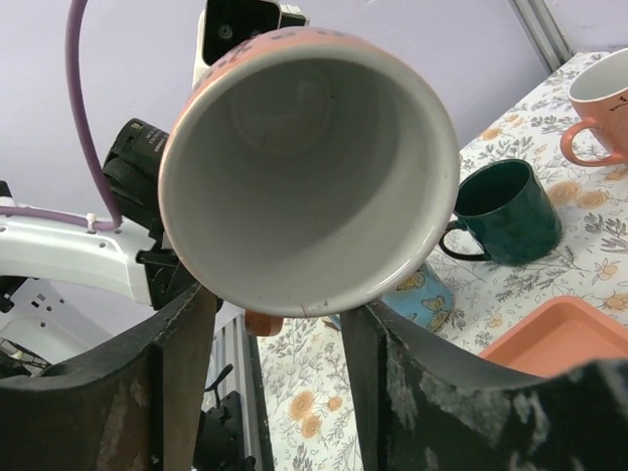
[request] In a mirrored, selfie-style preview of this shot, which way from the blue butterfly mug located at x=421, y=298 is the small pink mug located at x=622, y=94: right or left?
[A] left
[B] right
[reply] A
[request] If one person said the small pink mug located at x=622, y=94 is left of the blue butterfly mug located at x=421, y=298 and another said the blue butterfly mug located at x=421, y=298 is left of the small pink mug located at x=622, y=94, which claim would be wrong, the second claim or the first claim?
[A] the second claim
[B] the first claim
[reply] B
